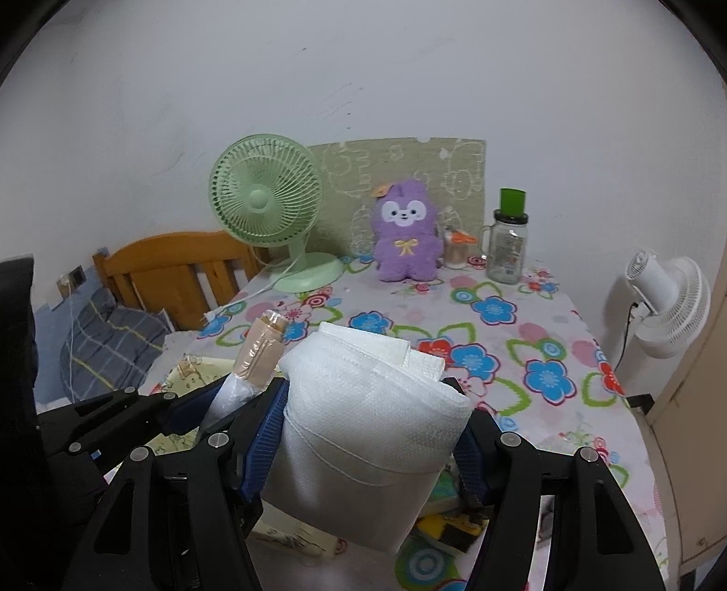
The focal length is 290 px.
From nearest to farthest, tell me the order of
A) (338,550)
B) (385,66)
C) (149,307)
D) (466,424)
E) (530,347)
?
(466,424)
(338,550)
(530,347)
(385,66)
(149,307)

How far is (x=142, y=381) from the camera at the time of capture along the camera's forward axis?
0.670 meters

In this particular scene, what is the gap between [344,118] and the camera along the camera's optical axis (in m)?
0.557

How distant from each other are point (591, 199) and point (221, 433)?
0.814 meters

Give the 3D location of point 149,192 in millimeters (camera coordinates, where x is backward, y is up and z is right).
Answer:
(-710, 354, -711)

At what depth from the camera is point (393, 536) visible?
0.083 meters

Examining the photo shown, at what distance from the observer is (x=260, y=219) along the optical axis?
18.39 inches

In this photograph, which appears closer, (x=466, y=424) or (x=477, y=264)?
(x=466, y=424)

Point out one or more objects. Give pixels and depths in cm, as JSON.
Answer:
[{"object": "purple plush toy", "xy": [406, 234], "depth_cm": 55.2}, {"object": "slim roll", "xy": [255, 359], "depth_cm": 13.2}]

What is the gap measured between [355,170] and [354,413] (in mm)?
623

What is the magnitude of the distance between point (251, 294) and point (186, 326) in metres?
0.546

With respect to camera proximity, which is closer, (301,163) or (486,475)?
(486,475)

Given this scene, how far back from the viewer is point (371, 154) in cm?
59.4

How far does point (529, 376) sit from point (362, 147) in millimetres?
561

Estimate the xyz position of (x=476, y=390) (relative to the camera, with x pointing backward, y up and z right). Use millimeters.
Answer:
(-321, -116, 140)

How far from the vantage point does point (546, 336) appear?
1.262 ft

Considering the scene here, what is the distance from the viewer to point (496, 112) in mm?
486

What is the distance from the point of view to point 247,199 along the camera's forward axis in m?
0.445
